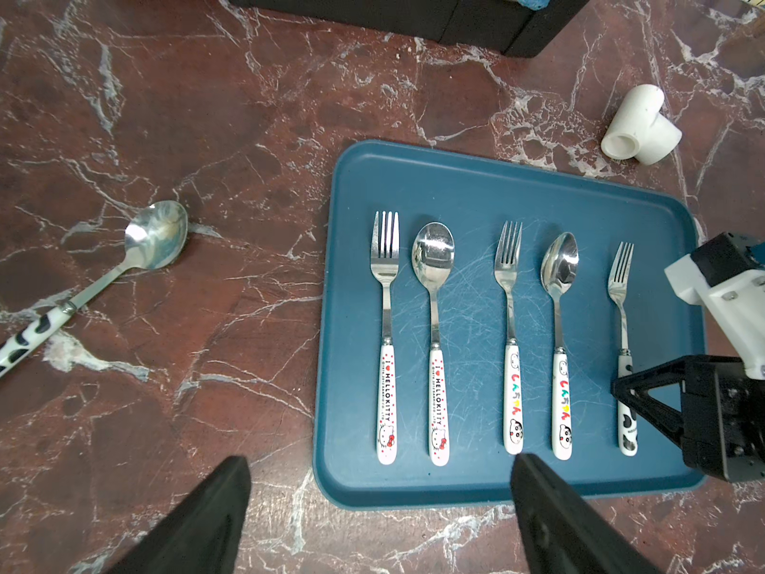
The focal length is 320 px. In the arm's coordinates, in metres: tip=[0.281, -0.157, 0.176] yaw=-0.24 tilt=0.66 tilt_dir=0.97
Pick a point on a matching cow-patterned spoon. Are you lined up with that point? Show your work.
Matching cow-patterned spoon: at (70, 307)
Spot straight below the gripper: (326, 387)
Gap right in the image ≈ -0.170 m
Gap up in the image ≈ 0.055 m
Image right, in the arm's axes = (cos(yaw), sin(yaw)) = (cos(-0.24), sin(-0.24)) = (0.971, -0.238)
Image up, in the arm's axes = (-sin(yaw), cos(yaw)) = (0.238, 0.971)
Move = gap right · image right + gap up · image up = -0.170 · (0.971, -0.238) + 0.055 · (0.238, 0.971) = (-0.152, 0.094) m
Target = tip + move = (0.281, -0.157) + (-0.152, 0.094) = (0.129, -0.063) m
Length of the move = √((-0.152)² + 0.094²) = 0.179 m
Lined up (within 0.02 m)? 0.179 ≥ 0.02, so no
